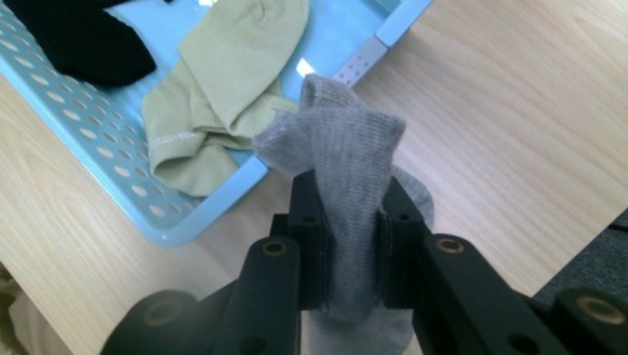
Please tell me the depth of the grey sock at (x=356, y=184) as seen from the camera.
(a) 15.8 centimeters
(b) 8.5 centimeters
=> (b)
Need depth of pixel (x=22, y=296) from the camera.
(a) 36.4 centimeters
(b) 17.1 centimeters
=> (a)
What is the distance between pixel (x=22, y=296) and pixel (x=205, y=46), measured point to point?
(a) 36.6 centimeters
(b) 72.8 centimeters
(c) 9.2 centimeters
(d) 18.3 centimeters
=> (a)
